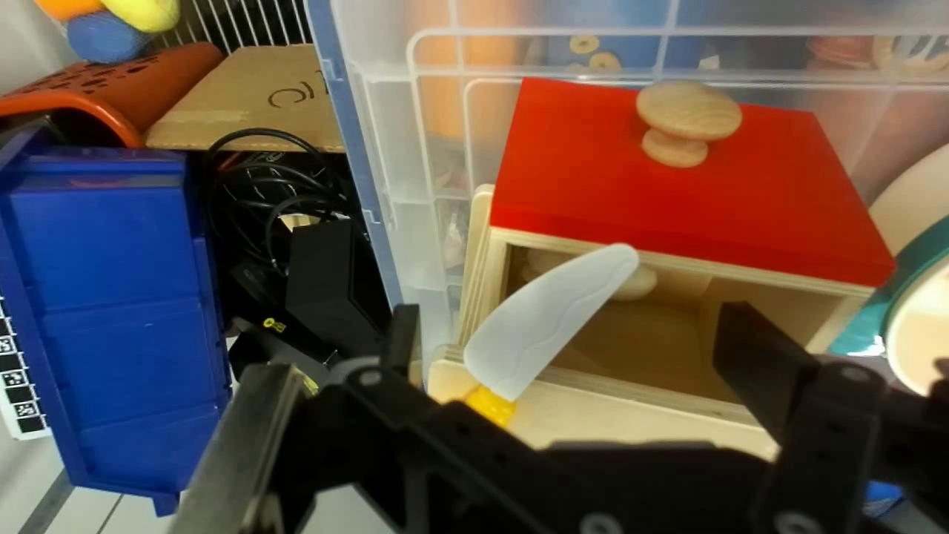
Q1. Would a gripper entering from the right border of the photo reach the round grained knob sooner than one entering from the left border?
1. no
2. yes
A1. 2.

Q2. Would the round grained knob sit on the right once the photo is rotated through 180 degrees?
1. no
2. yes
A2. 1.

